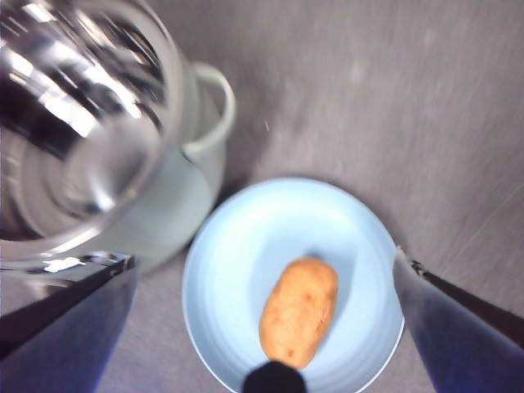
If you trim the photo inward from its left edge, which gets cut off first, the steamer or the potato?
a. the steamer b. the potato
a. the steamer
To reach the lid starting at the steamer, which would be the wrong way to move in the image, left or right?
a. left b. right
b. right
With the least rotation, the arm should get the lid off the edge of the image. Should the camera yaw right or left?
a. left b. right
b. right
